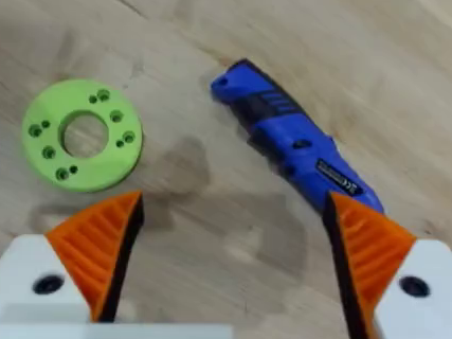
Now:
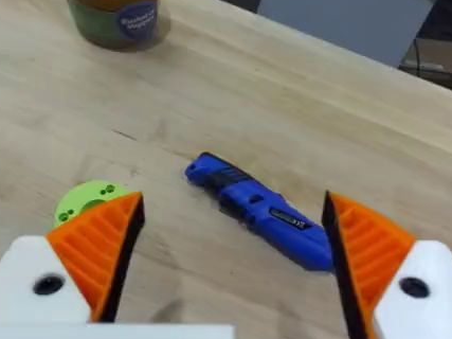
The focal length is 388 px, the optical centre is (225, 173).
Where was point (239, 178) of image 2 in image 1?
[284, 109]
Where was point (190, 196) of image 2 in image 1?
[211, 116]
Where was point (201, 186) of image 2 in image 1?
[227, 104]
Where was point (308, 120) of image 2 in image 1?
[387, 25]
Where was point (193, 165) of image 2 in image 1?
[224, 79]
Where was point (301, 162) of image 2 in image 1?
[363, 88]
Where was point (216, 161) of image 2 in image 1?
[257, 78]
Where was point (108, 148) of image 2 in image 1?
[102, 25]
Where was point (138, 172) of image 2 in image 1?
[143, 69]
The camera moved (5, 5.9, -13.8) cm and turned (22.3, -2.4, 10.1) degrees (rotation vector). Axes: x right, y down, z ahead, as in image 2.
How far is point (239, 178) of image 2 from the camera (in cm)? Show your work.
Match in image 1: (284, 109)
Lens distortion: small
Without the rotation = (284, 109) rotated by (-22.3, 2.4, -10.1) degrees = (303, 250)
Shift in y = 250 - 178 = 72 px
Pixels from centre = 250 - 173 = 77 px
Depth = (focal length * move down - pixels from centre * move ahead) / shift = (388 * 5.9 - 77 * (-13.8)) / 72 = (2289.2 - (-1062.6)) / 72 = 3351.8 / 72 = 46.6 cm
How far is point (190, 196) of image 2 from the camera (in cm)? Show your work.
Match in image 1: (211, 116)
Lens distortion: small
Without the rotation = (211, 116) rotated by (-22.3, 2.4, -10.1) degrees = (231, 271)
Shift in y = 271 - 196 = 75 px
Pixels from centre = 271 - 173 = 98 px
Depth = (focal length * move down - pixels from centre * move ahead) / shift = (388 * 5.9 - 98 * (-13.8)) / 75 = (2289.2 - (-1352.4)) / 75 = 3641.6 / 75 = 48.6 cm
